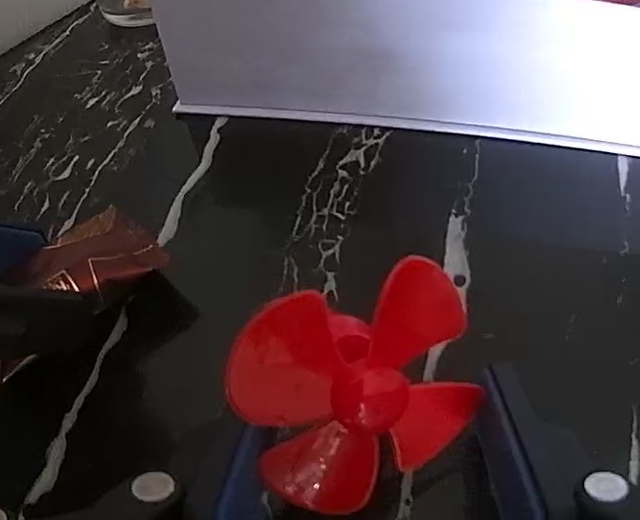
### Pixel 266,431: less than 82 millimetres from camera? Answer yes or no.
No

### What's the camera depth reading for pixel 501,128? Write numbers in words.
One hundred ninety-five millimetres

### Let me know the depth of pixel 424,142. Write numbers in words.
Two hundred millimetres

